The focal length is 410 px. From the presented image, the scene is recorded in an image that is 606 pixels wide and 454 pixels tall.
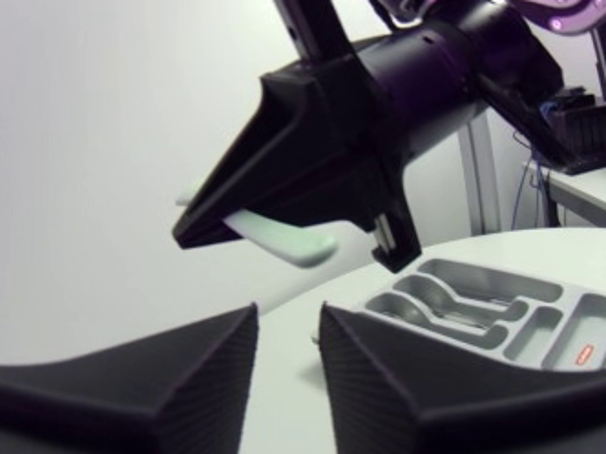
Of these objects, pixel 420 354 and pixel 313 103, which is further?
pixel 313 103

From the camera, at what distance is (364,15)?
932 millimetres

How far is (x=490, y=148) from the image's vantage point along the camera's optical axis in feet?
2.750

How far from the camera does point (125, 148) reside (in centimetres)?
61.0

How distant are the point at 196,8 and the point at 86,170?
13.99 inches

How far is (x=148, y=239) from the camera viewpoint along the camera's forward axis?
0.646 metres

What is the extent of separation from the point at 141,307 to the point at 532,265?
27.37 inches

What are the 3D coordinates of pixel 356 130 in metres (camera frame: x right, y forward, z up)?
(0.022, 0.160, 0.038)

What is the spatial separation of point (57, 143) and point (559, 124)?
1269 millimetres

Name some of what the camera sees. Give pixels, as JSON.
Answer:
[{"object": "green utensil", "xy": [291, 243]}]

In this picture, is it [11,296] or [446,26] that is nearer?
[446,26]

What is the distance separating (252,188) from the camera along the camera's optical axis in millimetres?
155

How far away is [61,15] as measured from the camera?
20.08 inches

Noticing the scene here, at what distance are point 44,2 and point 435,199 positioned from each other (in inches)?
42.27

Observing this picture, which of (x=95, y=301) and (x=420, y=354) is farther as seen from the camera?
(x=95, y=301)

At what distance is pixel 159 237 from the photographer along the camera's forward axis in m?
0.658

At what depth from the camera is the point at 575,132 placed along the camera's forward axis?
1035 mm

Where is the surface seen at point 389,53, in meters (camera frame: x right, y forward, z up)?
(0.039, 0.168, 0.076)
